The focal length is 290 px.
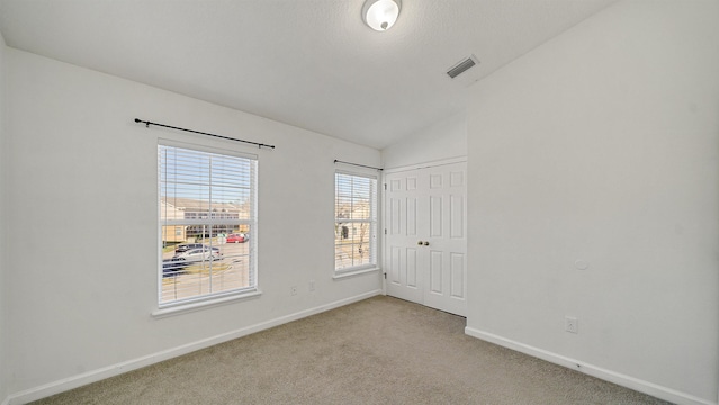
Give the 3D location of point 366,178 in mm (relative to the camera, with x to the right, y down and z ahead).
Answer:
(103, -376, 4426)

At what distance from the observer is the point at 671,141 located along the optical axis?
6.70 ft

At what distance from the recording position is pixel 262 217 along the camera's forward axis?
3166mm

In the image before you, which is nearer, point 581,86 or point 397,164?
point 581,86

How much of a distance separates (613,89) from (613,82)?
0.18 feet

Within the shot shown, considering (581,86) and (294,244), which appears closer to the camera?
(581,86)

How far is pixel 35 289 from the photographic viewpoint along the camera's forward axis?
1991 millimetres

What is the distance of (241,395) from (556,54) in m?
3.77

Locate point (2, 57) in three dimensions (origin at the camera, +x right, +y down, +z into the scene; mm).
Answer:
(-2328, -944, 1864)

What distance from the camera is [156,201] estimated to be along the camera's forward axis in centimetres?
248

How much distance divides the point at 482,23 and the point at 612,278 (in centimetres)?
227

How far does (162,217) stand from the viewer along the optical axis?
8.35 ft

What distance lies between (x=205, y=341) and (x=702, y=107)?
14.2 feet

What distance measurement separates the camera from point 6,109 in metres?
1.91

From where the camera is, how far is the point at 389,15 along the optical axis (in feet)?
6.63

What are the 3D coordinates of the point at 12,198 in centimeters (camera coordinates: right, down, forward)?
(-233, -3, 192)

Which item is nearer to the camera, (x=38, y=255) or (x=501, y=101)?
(x=38, y=255)

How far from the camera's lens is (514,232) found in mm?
2769

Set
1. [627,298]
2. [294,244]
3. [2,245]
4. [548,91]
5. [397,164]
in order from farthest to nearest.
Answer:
[397,164]
[294,244]
[548,91]
[627,298]
[2,245]

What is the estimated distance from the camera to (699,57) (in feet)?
6.44

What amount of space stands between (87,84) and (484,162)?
3523 mm

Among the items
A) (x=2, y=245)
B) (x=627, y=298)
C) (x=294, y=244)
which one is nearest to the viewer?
(x=2, y=245)

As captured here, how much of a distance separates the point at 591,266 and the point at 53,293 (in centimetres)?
412
